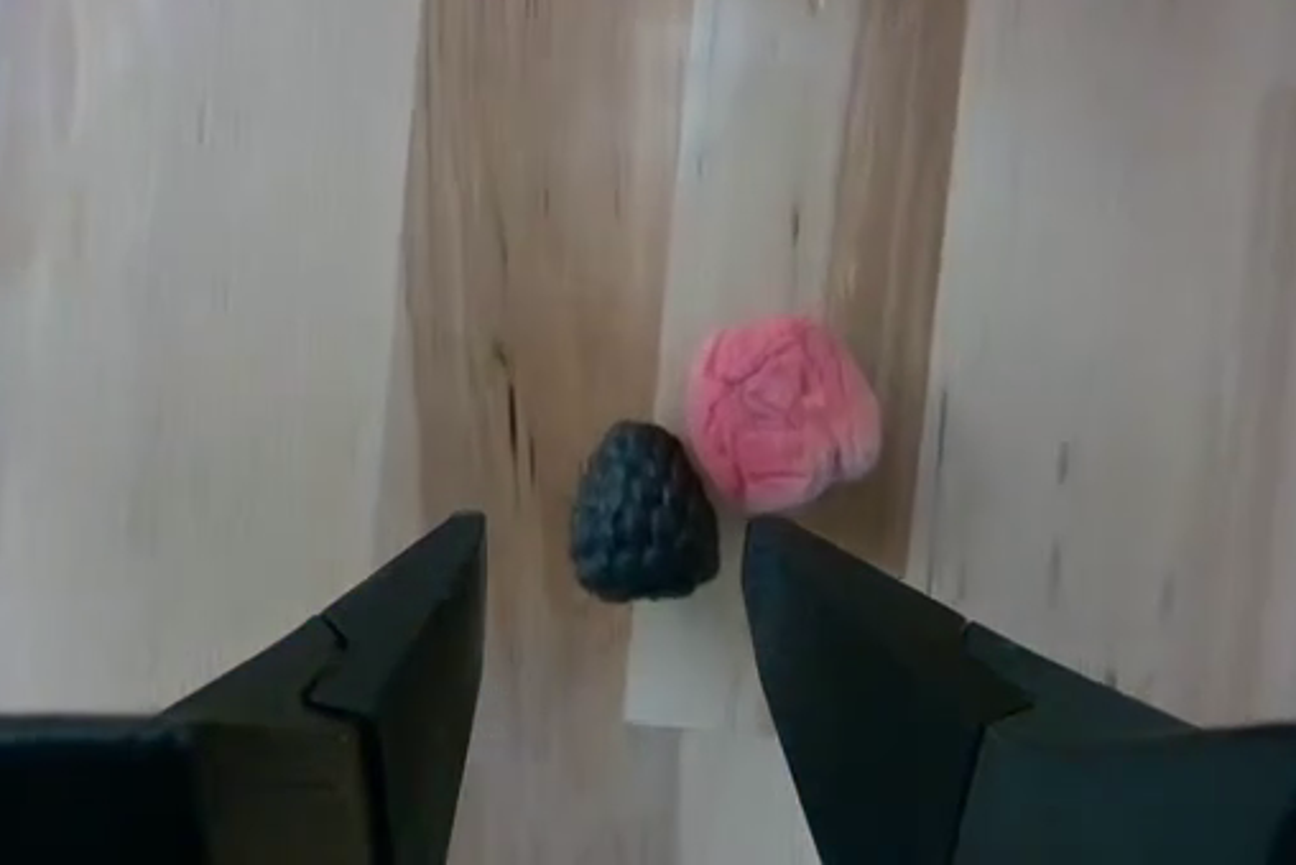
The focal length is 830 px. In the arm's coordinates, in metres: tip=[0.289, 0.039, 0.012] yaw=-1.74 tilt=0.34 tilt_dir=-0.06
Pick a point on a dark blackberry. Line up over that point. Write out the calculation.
Dark blackberry: pixel (644, 516)
Where the gripper would land: (630, 544)
Offset right in the image ≈ 0.002 m
Offset up in the image ≈ 0.003 m
Image right, in the arm's axes = (cos(yaw), sin(yaw)) = (cos(-1.74), sin(-1.74)) = (-0.168, -0.986)
Image up, in the arm's axes = (-sin(yaw), cos(yaw)) = (0.986, -0.168)
Move = offset right · image right + offset up · image up = 0.002 · (-0.168, -0.986) + 0.003 · (0.986, -0.168) = (0.003, -0.002) m
New position = tip + move = (0.289, 0.039) + (0.003, -0.002) = (0.292, 0.037) m
Distance to move = √(0.003² + (-0.002)²) = 0.004 m
Lined up already (within 0.02 m)? 0.004 < 0.02, so yes
